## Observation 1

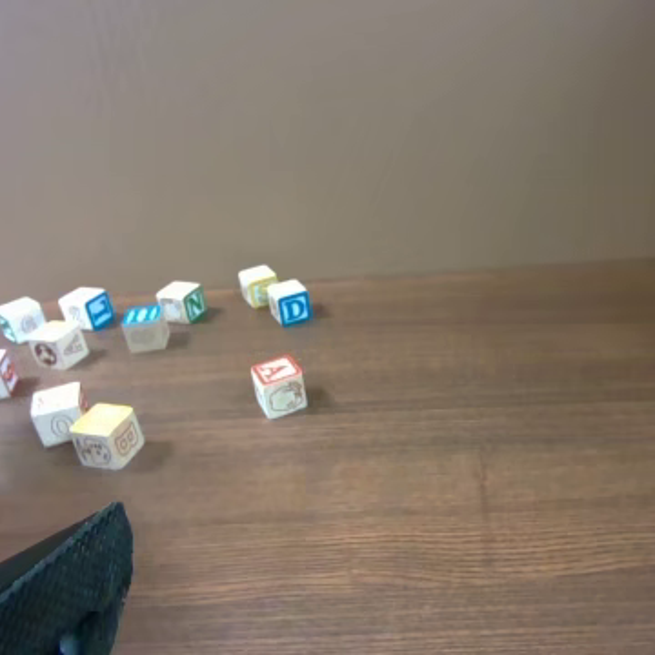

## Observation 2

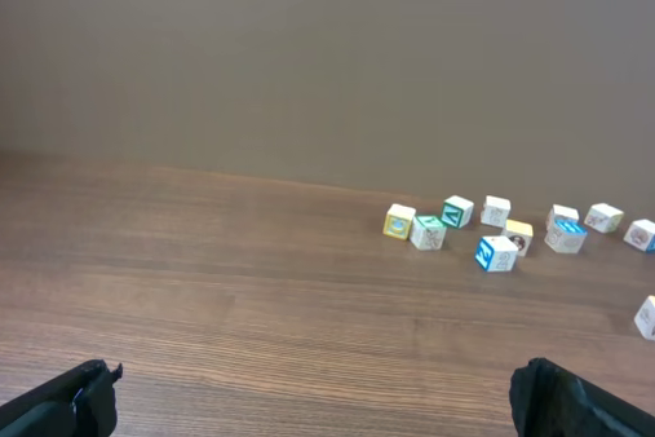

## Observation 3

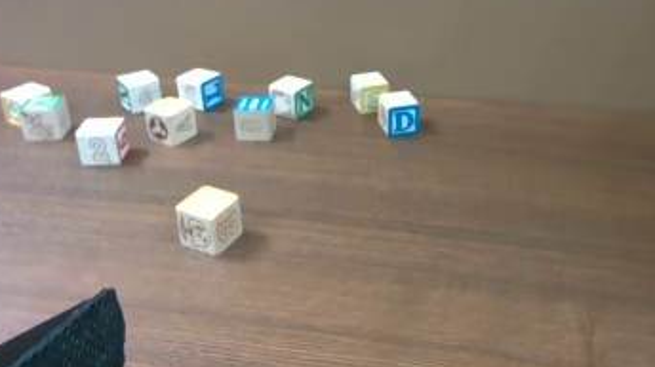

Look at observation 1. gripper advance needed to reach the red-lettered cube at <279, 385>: 29.2 centimetres
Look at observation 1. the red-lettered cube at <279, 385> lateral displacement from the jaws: 9.9 centimetres left
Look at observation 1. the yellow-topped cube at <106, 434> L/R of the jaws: Left
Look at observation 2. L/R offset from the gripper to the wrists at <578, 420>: 4.8 centimetres right
